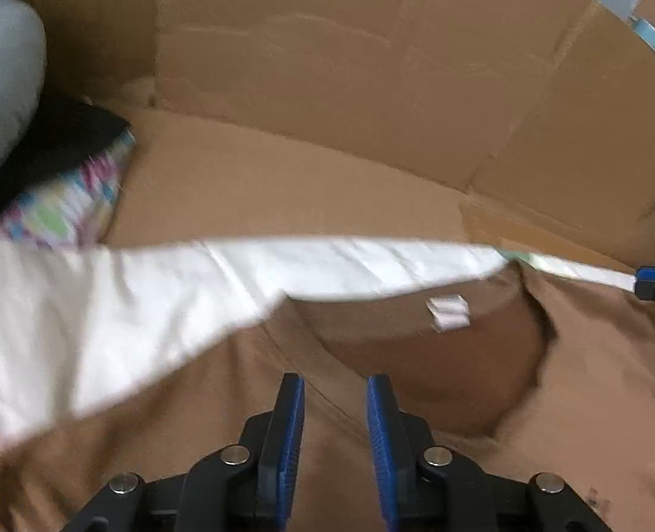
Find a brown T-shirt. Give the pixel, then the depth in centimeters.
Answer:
[573,429], 22.3 centimeters

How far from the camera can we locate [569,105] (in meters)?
0.21

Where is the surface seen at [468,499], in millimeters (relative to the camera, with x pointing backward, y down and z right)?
(-59, 46, 28)

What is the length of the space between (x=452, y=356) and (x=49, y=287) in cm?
23.7

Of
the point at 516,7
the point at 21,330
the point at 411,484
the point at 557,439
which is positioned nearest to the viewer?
the point at 411,484

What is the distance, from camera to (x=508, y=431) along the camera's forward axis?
0.20 metres

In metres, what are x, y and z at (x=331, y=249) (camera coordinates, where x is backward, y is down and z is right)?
(-0.245, -0.011, 0.003)

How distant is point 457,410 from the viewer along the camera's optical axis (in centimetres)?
20.1

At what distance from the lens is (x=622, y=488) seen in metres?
0.21

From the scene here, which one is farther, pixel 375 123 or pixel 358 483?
pixel 375 123

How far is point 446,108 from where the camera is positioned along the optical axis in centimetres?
23.5

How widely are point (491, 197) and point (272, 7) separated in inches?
9.13

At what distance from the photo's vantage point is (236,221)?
246 mm

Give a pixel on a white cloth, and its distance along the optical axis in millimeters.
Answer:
(154, 298), 190 millimeters

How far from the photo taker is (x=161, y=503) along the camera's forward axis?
0.202 ft

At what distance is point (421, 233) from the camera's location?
0.28 m

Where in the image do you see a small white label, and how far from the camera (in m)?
(448,313), 0.238 m

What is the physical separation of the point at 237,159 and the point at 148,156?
71 mm

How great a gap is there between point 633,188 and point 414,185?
8.45 inches

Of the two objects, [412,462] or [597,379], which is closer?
[412,462]
